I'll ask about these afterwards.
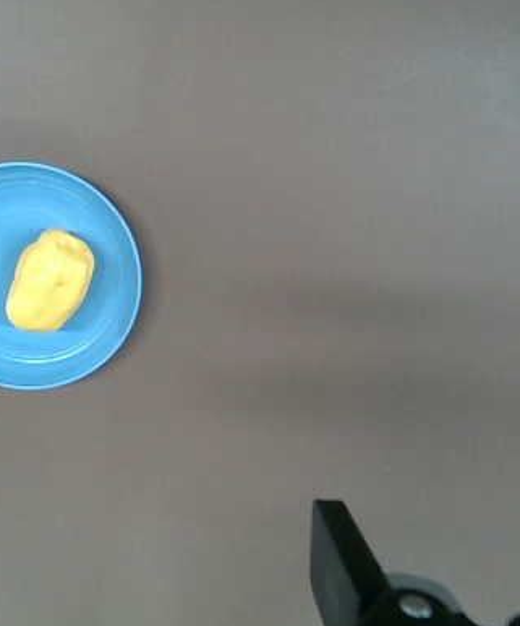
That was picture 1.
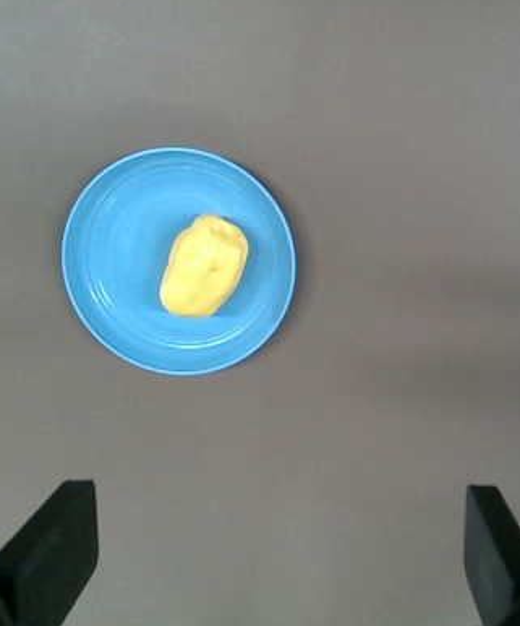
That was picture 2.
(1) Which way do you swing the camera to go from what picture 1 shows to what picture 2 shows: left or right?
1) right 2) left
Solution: 2) left
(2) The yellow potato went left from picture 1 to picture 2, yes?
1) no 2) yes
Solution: 1) no
